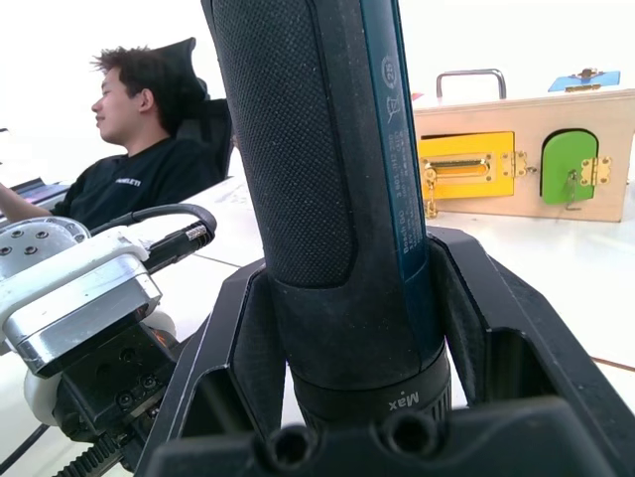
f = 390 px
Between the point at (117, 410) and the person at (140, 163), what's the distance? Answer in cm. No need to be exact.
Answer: About 96 cm apart.
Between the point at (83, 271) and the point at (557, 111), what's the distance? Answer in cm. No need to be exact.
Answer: About 41 cm apart.
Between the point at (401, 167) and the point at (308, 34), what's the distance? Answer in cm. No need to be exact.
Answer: About 3 cm apart.
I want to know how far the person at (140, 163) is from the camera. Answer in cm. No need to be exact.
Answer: Approximately 98 cm.
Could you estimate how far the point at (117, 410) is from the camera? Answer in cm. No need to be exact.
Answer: 14 cm or so.
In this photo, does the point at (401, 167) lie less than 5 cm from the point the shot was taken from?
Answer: no
